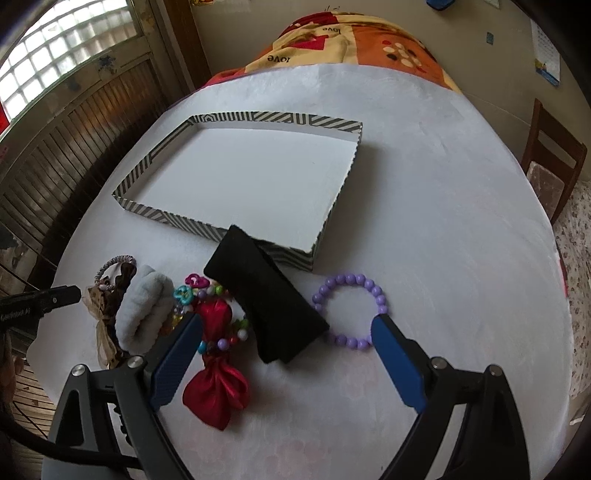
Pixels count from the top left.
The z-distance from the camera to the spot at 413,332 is 16 centimetres.
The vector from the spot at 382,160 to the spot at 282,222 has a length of 17 centimetres.
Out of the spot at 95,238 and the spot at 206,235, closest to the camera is the spot at 206,235.
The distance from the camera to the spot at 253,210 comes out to 25 centimetres.
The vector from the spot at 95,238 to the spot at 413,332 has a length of 45 centimetres.
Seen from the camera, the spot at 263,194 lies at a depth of 26 centimetres.
